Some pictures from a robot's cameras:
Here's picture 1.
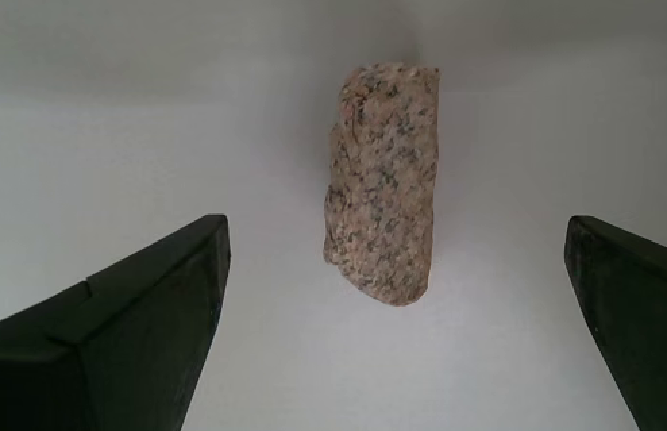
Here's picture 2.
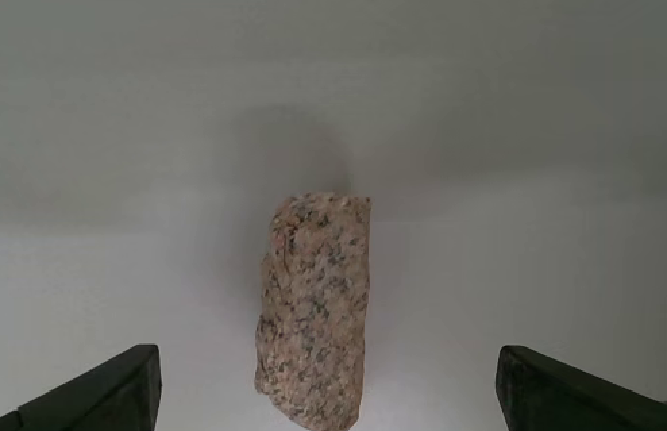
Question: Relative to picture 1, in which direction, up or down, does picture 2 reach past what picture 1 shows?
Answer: up

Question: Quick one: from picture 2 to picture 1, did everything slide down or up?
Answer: up

